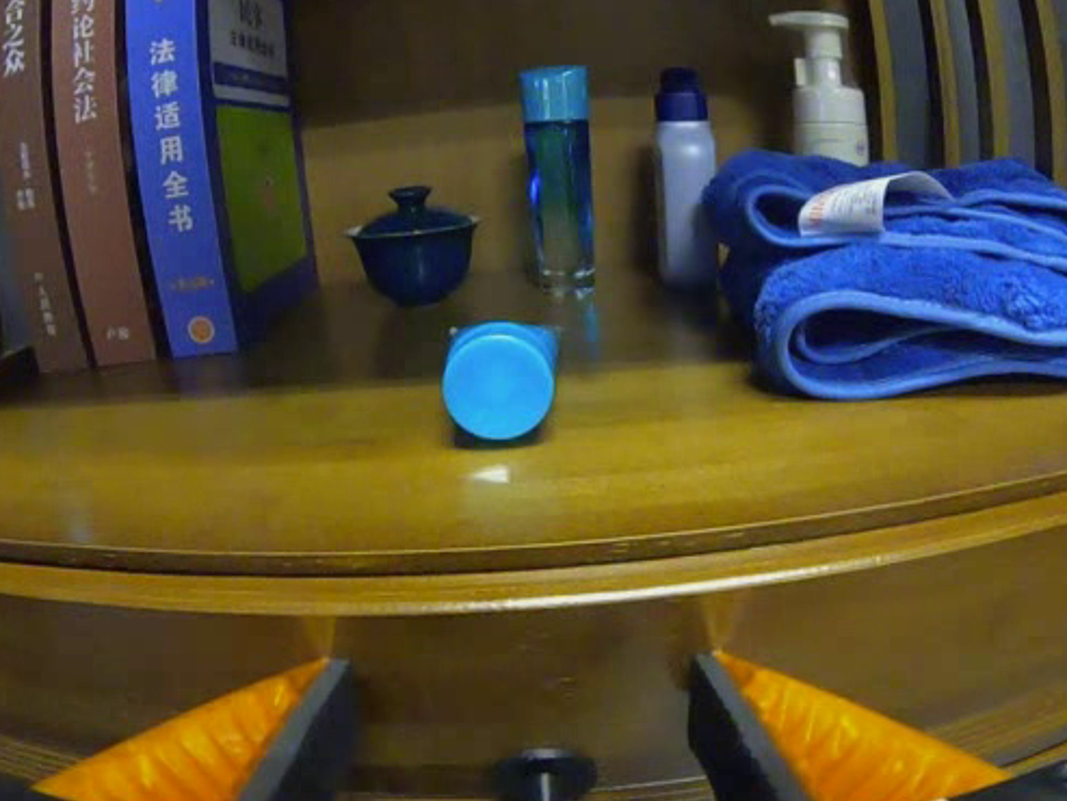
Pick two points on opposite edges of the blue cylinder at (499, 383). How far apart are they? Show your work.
Real size ~ 3.1 cm
Edges: (442, 383), (555, 383)
Apparent size = 555 - 442 = 113 px
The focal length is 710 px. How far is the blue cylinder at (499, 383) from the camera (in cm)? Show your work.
Depth = focal length * real size / apparent size = 710 * 3.1 / 113 = 19.5 cm
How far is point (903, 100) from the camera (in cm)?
40.5
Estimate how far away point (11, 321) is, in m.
0.304
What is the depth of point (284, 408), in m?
0.241
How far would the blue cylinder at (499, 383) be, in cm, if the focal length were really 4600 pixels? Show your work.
Depth = focal length * real size / apparent size = 4600 * 3.1 / 113 = 126.2 cm
